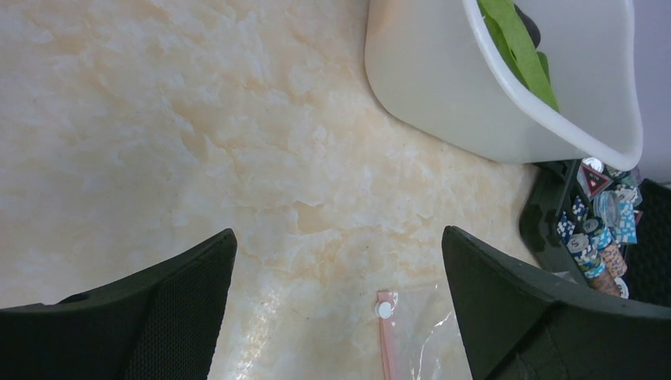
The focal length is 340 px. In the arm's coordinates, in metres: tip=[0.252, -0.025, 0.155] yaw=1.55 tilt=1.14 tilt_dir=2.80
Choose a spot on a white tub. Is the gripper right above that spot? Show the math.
White tub: at (445, 86)
Spot straight below the gripper: (236, 240)
Error right in the picture: about 0.136 m
Error up in the picture: about 0.127 m
Picture right, in the arm's axes = (cos(yaw), sin(yaw)) = (cos(1.55), sin(1.55)) = (0.021, 1.000)
Picture up, in the arm's axes = (-sin(yaw), cos(yaw)) = (-1.000, 0.021)
Move = error right * picture right + error up * picture up = 0.136 * (0.021, 1.000) + 0.127 * (-1.000, 0.021) = (-0.124, 0.139) m
New position = tip + move = (0.252, -0.025) + (-0.124, 0.139) = (0.128, 0.114) m
Length of the move = sqrt((-0.124)^2 + 0.139^2) = 0.186 m
Lined up (within 0.02 m)? 0.186 >= 0.02, so no
